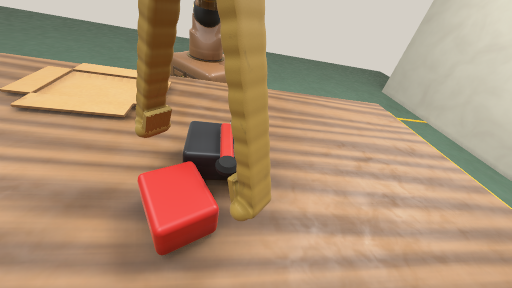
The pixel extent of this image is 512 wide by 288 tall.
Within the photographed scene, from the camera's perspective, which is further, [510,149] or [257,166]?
[510,149]

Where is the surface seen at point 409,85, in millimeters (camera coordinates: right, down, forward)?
(2467, -940, 3356)

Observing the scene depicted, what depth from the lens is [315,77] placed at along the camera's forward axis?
12.599ft

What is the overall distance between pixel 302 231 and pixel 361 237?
8.6 cm

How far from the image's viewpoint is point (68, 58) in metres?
2.518

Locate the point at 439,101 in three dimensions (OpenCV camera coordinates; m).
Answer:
(2.537, -0.588, 2.888)

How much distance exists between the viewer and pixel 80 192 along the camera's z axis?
0.268m

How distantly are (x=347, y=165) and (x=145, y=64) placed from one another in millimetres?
386

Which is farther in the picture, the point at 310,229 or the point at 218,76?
the point at 218,76

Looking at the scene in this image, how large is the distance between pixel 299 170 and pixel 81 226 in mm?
316

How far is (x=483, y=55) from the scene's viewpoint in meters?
2.447

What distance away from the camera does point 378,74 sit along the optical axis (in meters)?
5.059

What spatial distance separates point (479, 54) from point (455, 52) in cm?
29.1

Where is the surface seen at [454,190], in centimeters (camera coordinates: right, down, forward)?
(40.2, 9.4, 42.3)

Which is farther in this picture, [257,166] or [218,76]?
[218,76]

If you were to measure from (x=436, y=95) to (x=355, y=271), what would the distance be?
145.80 inches

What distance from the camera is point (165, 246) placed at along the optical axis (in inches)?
8.39

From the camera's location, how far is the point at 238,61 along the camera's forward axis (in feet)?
0.420

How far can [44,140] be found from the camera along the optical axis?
1.071ft

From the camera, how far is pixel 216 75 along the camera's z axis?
1041 mm

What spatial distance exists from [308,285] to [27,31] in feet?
15.296

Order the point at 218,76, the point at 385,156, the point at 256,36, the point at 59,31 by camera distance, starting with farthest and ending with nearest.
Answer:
1. the point at 59,31
2. the point at 218,76
3. the point at 385,156
4. the point at 256,36

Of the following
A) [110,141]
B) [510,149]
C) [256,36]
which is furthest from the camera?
[510,149]
